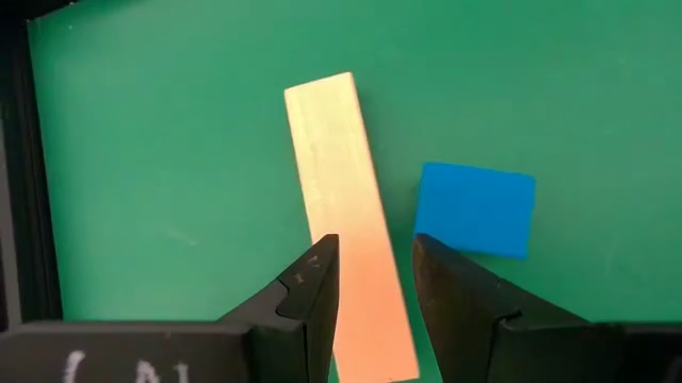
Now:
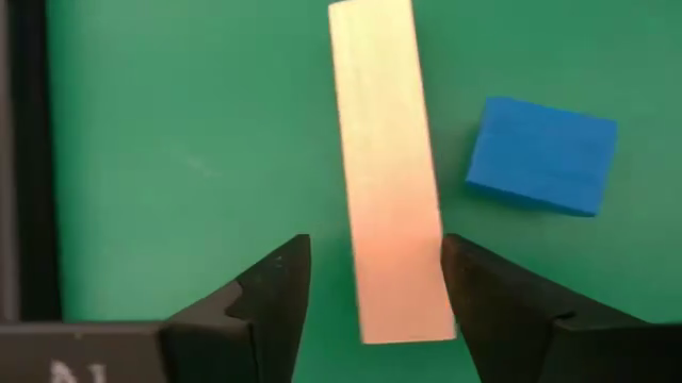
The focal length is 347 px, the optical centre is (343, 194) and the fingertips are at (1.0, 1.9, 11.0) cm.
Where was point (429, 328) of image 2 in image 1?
[397, 368]
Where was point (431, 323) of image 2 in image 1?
[398, 363]
